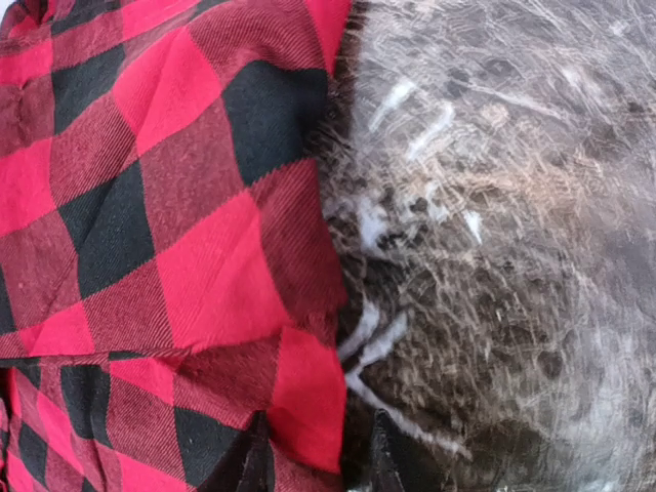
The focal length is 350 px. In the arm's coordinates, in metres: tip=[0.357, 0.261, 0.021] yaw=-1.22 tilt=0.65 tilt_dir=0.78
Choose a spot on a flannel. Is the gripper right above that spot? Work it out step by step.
Flannel: pixel (171, 291)
Where the gripper would land: (320, 424)
Gap right in the picture: about -0.049 m
Gap up in the picture: about 0.039 m
Picture right, in the arm's axes = (cos(yaw), sin(yaw)) = (cos(-1.22), sin(-1.22)) = (0.344, -0.939)
Picture up, in the arm's axes = (-sin(yaw), cos(yaw)) = (0.939, 0.344)
Move = gap right * picture right + gap up * picture up = -0.049 * (0.344, -0.939) + 0.039 * (0.939, 0.344) = (0.020, 0.059) m
Target = tip + move = (0.357, 0.261) + (0.020, 0.059) = (0.377, 0.320) m
Distance to move = sqrt(0.020^2 + 0.059^2) = 0.062 m
Lined up (within 0.02 m)? 0.062 >= 0.02, so no
